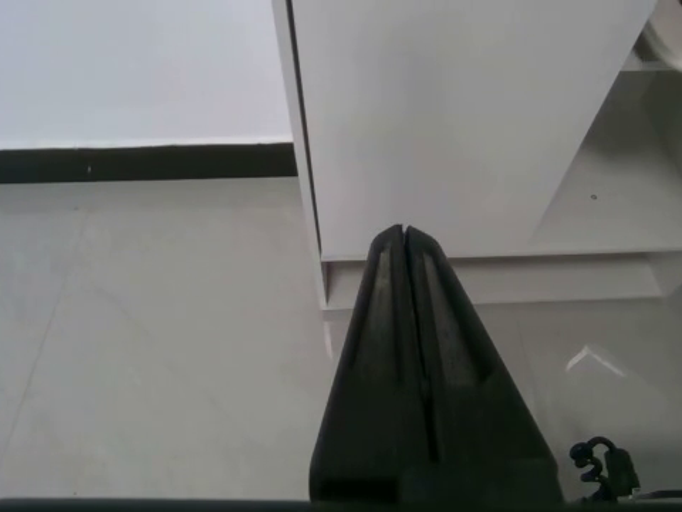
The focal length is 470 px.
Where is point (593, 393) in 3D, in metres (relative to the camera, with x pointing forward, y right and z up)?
(0.460, 0.259, -0.141)

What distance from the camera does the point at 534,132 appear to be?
1.024ft

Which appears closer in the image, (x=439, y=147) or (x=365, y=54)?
(x=365, y=54)

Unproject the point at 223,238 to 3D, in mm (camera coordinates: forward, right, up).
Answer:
(573, -142, 22)

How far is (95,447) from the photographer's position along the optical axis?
1.467 feet

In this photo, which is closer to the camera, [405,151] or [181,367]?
[405,151]

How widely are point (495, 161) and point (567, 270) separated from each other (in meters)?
0.252

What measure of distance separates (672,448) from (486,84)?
401 millimetres

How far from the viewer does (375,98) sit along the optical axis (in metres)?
0.290

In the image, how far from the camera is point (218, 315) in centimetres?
52.0

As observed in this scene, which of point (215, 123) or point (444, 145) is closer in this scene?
point (444, 145)

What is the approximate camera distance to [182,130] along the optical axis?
1.857ft

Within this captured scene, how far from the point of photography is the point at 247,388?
47.4 centimetres

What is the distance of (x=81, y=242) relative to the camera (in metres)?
0.574

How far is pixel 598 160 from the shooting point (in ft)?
1.551

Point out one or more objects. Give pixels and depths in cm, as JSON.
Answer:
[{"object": "cabinet", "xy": [466, 115], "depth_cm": 30.1}]

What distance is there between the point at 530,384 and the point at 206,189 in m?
0.455

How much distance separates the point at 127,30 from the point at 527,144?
0.399 m
